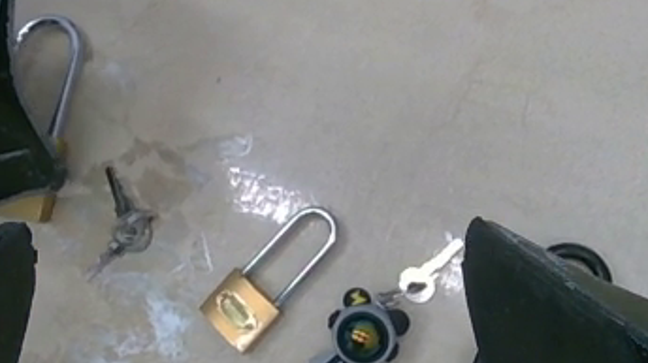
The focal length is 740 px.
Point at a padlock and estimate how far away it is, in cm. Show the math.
Location: (240, 311)
Endpoints: (219, 331), (333, 218)
Size in the image = sqrt((333 - 219)^2 + (331 - 218)^2) = 161 px
Real size: about 7.3 cm
Distance = focal length * real size / size in the image = 740 * 7.3 / 161 = 33.6 cm
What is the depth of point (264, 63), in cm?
37.4
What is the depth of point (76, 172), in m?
0.39
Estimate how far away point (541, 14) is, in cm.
33.9
